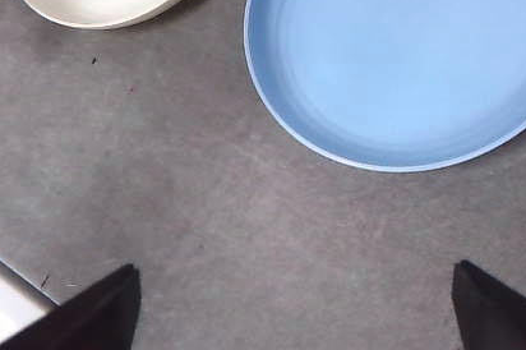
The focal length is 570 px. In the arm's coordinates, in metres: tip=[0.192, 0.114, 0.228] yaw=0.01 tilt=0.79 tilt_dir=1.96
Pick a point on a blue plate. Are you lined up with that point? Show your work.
Blue plate: at (420, 4)
Going straight down, the gripper lands at: (429, 329)
Offset right in the picture ≈ 0.010 m
Offset up in the picture ≈ 0.188 m
Picture right, in the arm's axes = (cos(yaw), sin(yaw)) = (cos(0.01), sin(0.01)) = (1.000, 0.010)
Picture up, in the arm's axes = (-sin(yaw), cos(yaw)) = (-0.010, 1.000)
Move = offset right × picture right + offset up × picture up = 0.010 × (1.000, 0.010) + 0.188 × (-0.010, 1.000) = (0.008, 0.188) m
Goal = tip + move = (0.192, 0.114) + (0.008, 0.188) = (0.200, 0.302) m
Length of the move = √(0.008² + 0.188²) = 0.188 m
Lined up (within 0.02 m)? 0.188 ≥ 0.02, so no
